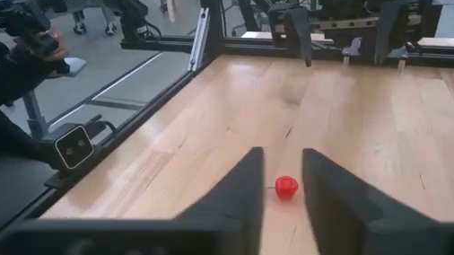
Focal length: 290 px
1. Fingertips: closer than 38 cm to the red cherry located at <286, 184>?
yes
